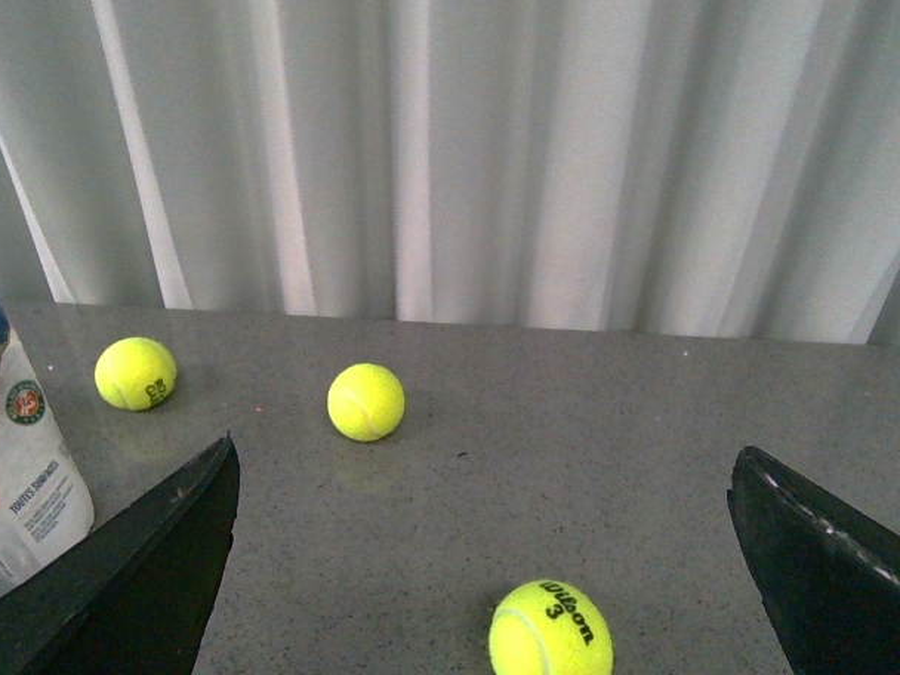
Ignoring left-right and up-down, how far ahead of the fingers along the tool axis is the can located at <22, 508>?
18.1 cm
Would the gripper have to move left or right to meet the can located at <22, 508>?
left
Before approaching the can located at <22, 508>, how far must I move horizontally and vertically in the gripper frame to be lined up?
25.9 cm left, then 20.9 cm down
